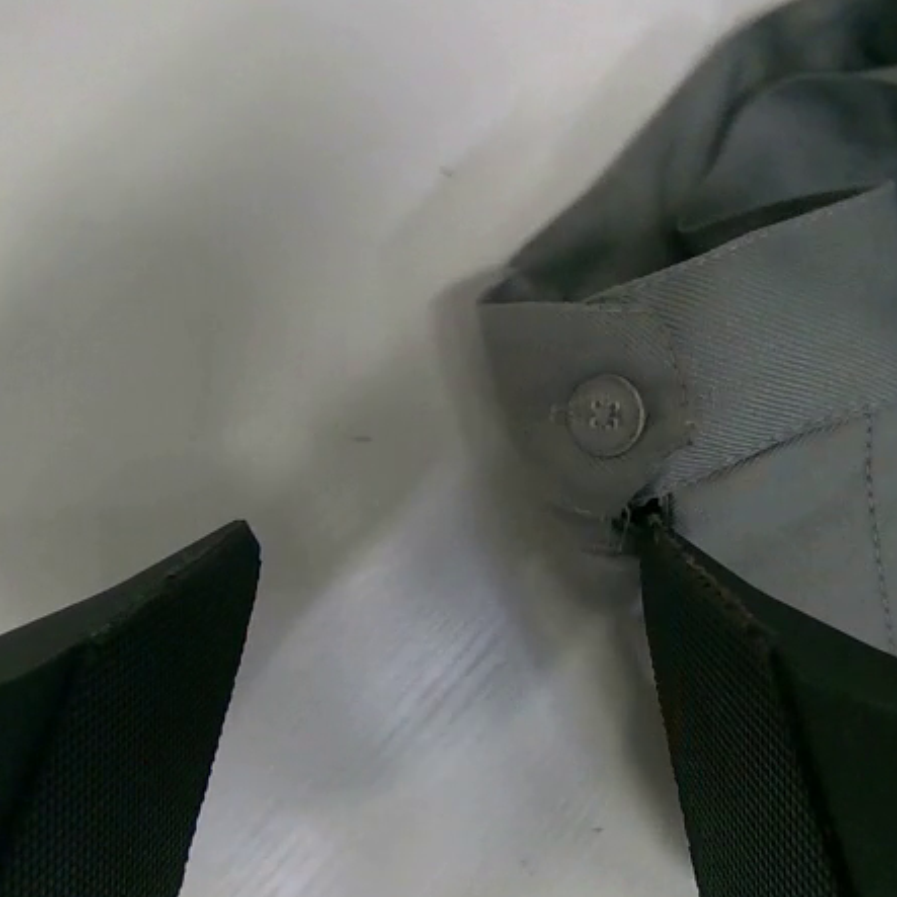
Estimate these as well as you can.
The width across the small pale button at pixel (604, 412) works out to 1.6 cm.
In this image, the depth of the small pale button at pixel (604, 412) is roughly 15.7 cm.
